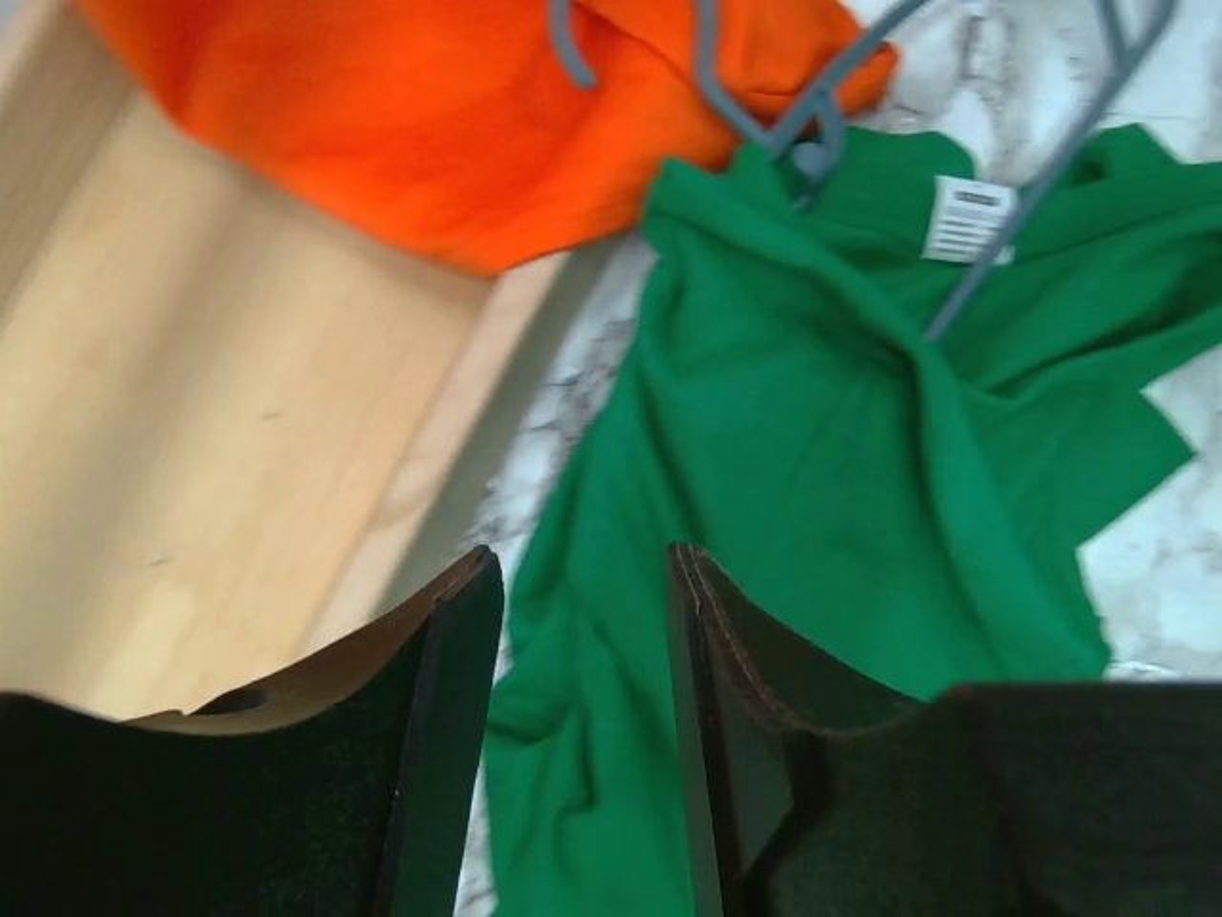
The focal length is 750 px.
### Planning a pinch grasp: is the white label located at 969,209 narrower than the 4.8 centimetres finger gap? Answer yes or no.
Yes.

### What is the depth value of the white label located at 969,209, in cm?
28 centimetres.

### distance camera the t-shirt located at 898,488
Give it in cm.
23 centimetres.

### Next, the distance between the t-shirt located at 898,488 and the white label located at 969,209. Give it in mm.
123 millimetres.

